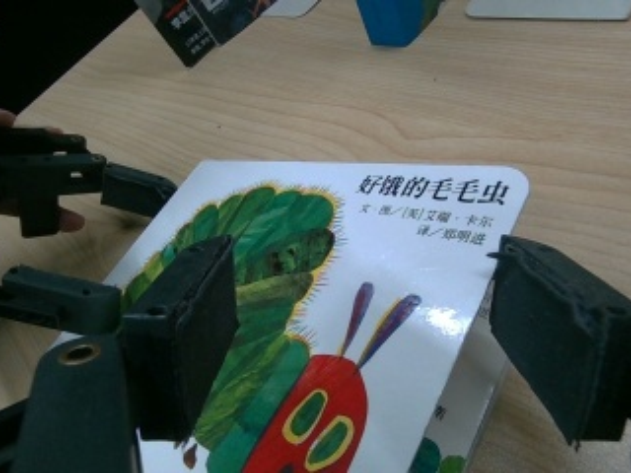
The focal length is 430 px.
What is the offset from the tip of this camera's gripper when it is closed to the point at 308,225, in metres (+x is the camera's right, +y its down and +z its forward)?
(-0.015, -0.011, 0.050)

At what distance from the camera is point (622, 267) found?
13.4 cm

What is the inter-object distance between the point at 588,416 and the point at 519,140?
0.140 metres

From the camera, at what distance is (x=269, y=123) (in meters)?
0.263

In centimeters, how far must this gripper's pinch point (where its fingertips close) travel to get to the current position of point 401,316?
1.8

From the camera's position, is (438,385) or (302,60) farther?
(302,60)

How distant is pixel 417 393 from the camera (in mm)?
89

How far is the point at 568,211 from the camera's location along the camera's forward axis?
5.97 inches

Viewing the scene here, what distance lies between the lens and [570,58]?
19.2 cm

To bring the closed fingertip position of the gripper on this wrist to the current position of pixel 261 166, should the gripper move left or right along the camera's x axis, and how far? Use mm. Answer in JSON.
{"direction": "left", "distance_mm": 37}

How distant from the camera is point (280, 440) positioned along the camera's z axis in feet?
0.324

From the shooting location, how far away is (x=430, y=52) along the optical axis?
23.8 cm

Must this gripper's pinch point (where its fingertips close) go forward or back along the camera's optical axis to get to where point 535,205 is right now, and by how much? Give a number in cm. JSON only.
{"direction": "forward", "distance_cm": 4.6}

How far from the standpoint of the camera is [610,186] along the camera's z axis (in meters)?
0.150

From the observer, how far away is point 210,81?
0.330 meters

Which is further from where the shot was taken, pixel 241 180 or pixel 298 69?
pixel 298 69

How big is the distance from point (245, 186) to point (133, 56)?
320 millimetres

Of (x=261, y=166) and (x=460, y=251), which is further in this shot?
(x=261, y=166)

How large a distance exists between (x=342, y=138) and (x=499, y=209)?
128mm

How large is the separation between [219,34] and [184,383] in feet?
1.152

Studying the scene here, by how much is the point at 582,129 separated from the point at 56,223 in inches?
10.35

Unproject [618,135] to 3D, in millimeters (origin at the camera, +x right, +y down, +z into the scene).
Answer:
(116, -39, 160)

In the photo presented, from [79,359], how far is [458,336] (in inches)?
2.81

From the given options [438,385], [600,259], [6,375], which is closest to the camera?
[438,385]

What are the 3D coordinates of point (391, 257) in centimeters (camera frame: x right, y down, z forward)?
(2.2, 0.6, 12.1)

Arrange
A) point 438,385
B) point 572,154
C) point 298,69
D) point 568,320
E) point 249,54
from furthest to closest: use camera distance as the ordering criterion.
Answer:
point 249,54 → point 298,69 → point 572,154 → point 438,385 → point 568,320

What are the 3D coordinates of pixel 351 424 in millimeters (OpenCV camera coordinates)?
(8, 41, 93)
